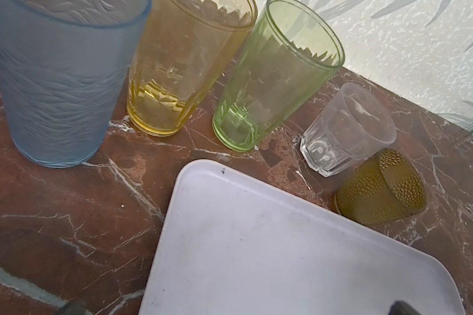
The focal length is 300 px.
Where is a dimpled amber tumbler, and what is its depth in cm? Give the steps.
Location: (382, 194)
Edge pixels: (349, 218), (415, 170)
Size in pixels = √((415 - 349)² + (218 - 170)²) = 82 px
Actual size ≈ 9.2 cm
Depth = focal length · actual size / size in pixels = 300 · 9.2 / 82 = 33.7 cm
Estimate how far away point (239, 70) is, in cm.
27.9
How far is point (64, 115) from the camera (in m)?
0.186
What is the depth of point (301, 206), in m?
0.334
